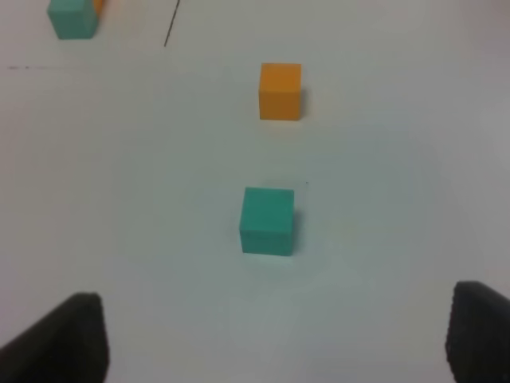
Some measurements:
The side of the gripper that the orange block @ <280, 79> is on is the right.
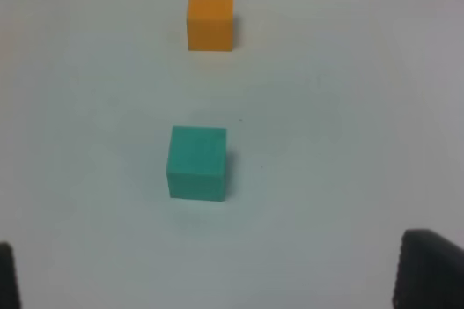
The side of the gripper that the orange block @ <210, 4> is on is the right.
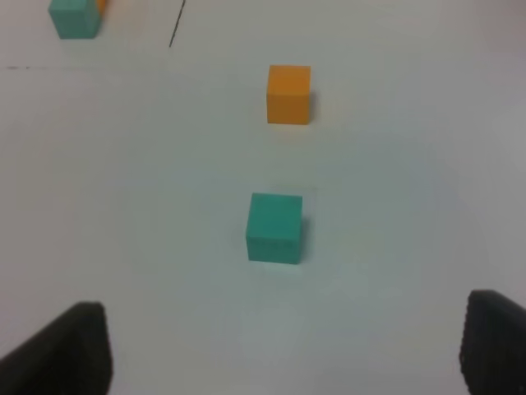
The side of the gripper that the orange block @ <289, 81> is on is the right.
